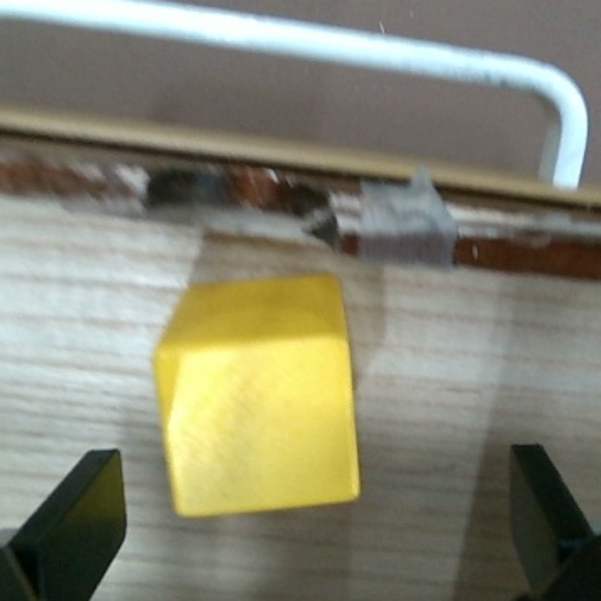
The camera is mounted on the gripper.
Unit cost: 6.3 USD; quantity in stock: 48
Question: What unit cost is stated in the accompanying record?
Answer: The stated unit cost is 6.3 USD.

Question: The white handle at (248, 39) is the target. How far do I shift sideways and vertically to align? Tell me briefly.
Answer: About 1.6 cm left and 10.3 cm up.

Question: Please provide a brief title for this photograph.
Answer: Yellow Block Between Gripper Fingers

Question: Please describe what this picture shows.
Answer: A yellow block rests on a pale wood-grain surface between two dark gripper fingers, near a worn edge with a piece of tape and a white bar-shaped handle beyond it.

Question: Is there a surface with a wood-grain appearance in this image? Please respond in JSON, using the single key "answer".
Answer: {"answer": "yes"}

